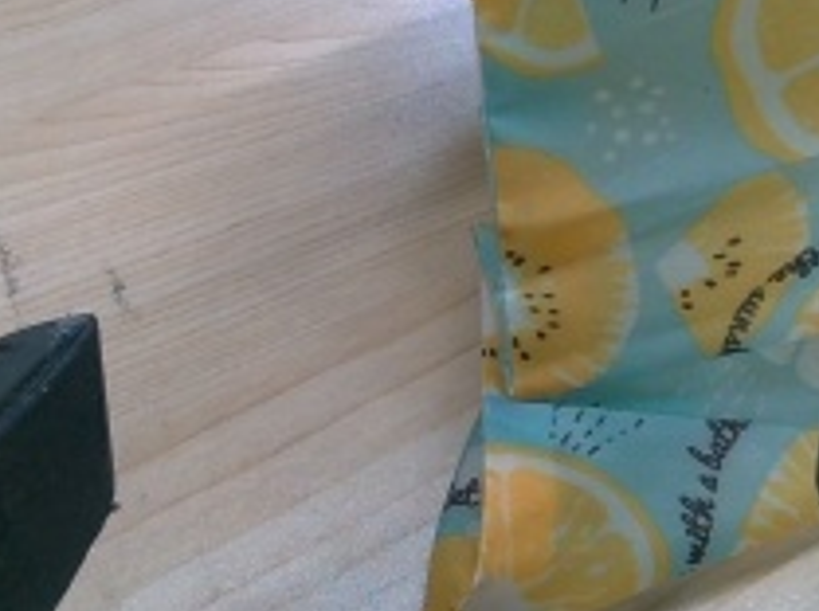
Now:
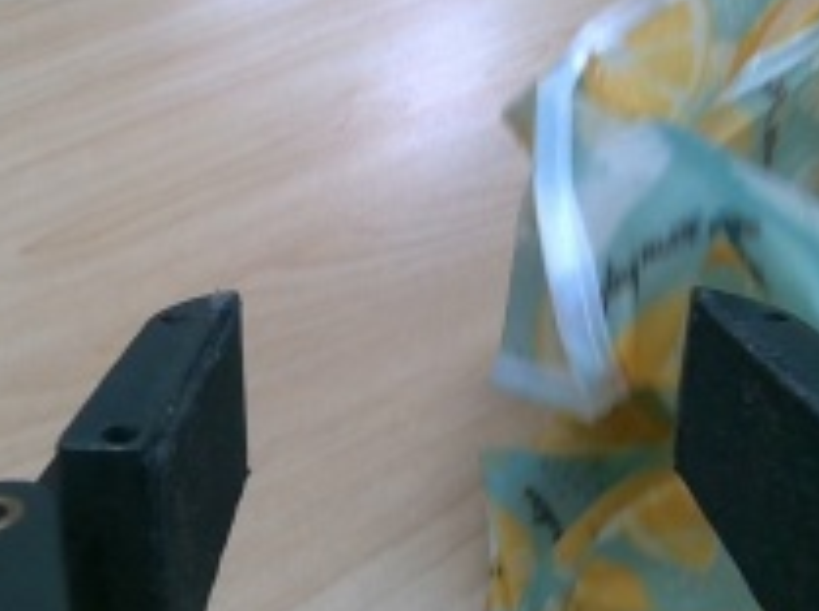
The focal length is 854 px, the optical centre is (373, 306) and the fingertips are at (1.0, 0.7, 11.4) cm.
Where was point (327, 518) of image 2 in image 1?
[296, 312]
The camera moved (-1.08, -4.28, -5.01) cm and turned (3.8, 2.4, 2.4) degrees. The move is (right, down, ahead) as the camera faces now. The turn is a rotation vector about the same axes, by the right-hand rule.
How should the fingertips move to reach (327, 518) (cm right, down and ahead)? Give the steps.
Match in image 1: (296, 312)
Lens distortion: small
With the camera's turn undone = (296, 312) rotated by (-3.8, -2.4, -2.4) degrees = (261, 373)
Parallax in y = 373 - 518 = -145 px
Pixels from centre = 373 - 306 = 67 px
Depth = (focal length * move down - pixels from centre * move ahead) / parallax = (854 * (-4.28) - 67 * (-5.01)) / (-145) = (-3655.12 - (-335.67)) / (-145) = -3319.45 / (-145) = 22.9 cm
Right of the camera = (x - centre x) * depth / focal length = (327 - 373) * 22.9 / 854 = -1.2 cm
Down from the camera = (y - centre y) * depth / focal length = (518 - 306) * 22.9 / 854 = 5.7 cm
Offset = (right, down, depth) - fingertips = (-1.2, 5.7, 22.9) - (1.0, 0.7, 11.4) = (-2.2, 5.0, 11.5) cm
Would the fingertips close on that exact spot? no
